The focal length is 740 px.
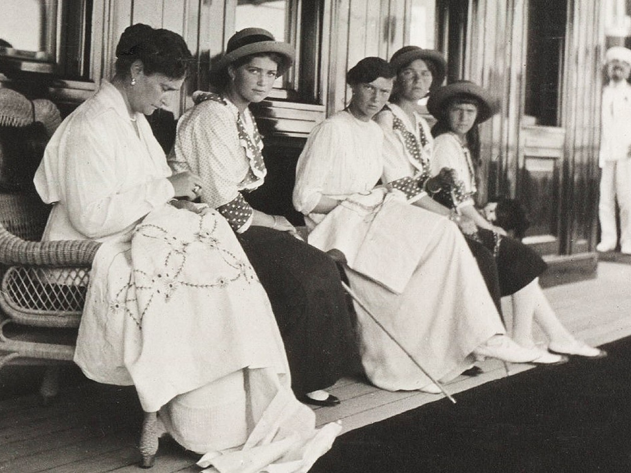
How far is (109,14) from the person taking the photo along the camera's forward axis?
266 cm

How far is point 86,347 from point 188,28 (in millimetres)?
1454

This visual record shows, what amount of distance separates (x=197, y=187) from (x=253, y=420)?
28.5 inches

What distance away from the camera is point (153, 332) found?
193cm

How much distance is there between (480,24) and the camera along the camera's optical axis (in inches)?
163

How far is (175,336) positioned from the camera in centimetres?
196

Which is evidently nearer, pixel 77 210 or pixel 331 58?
pixel 77 210

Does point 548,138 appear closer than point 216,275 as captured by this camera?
No

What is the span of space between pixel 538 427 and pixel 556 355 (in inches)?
35.5

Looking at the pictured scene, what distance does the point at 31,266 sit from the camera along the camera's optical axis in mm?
2100

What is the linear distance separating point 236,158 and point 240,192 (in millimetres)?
417

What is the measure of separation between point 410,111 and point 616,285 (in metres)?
1.40

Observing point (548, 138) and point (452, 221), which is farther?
point (548, 138)

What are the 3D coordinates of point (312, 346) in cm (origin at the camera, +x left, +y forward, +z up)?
(1, 246, -37)

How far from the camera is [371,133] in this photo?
10.2 ft

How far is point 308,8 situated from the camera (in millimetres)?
3443

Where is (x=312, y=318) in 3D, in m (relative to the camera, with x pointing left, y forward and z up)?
(0.01, 2.46, -0.27)

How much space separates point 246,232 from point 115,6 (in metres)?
0.95

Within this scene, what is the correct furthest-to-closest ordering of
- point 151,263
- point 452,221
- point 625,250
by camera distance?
1. point 625,250
2. point 452,221
3. point 151,263

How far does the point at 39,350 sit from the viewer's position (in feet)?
6.77

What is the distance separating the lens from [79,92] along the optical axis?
2.61 meters

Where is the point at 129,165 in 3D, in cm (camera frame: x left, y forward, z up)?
(54, 216, 21)

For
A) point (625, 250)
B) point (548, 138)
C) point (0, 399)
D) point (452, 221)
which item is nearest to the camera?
point (0, 399)
